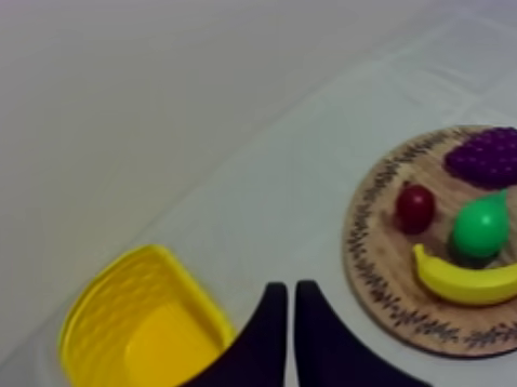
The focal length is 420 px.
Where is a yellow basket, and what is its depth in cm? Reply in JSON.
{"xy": [147, 331], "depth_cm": 54.5}
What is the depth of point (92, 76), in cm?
51.5
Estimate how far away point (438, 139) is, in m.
0.57
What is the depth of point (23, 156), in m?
0.50
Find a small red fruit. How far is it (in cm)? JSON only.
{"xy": [415, 204], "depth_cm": 48.5}
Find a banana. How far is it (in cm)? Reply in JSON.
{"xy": [471, 287], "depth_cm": 40.7}
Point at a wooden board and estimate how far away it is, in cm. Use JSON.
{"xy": [450, 329], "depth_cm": 41.7}
